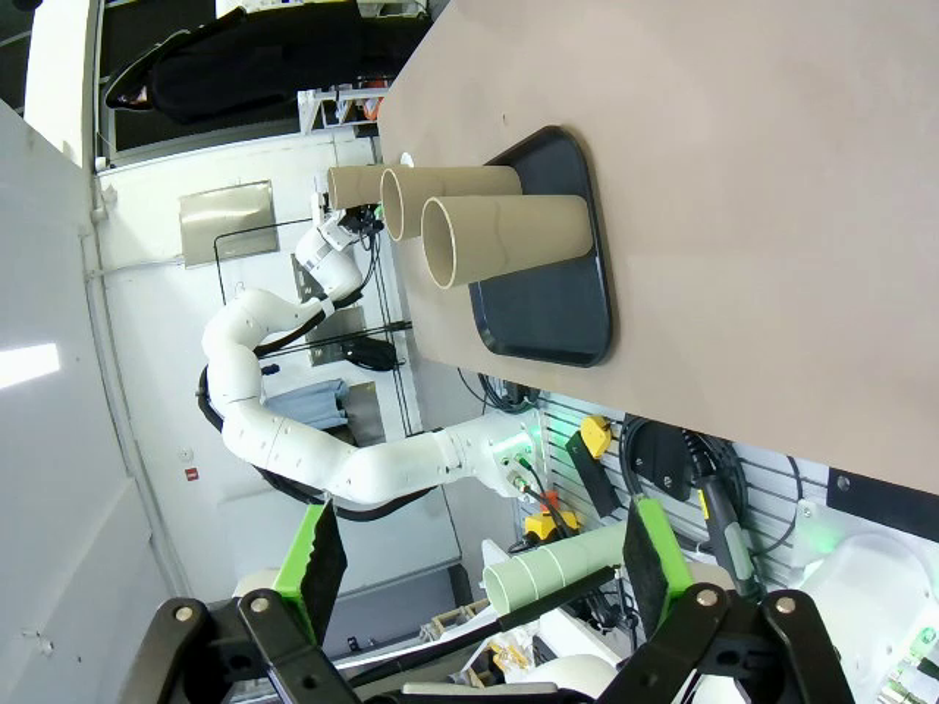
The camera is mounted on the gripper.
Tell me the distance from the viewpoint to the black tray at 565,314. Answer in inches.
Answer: It's 23.9 in away.
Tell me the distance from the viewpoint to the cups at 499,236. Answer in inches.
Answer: It's 18.4 in away.
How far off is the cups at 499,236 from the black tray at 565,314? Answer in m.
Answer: Looks like 0.172 m.
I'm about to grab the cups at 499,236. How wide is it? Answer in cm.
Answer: It measures about 7.3 cm.
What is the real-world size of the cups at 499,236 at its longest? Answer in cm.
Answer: About 16.7 cm, I think.
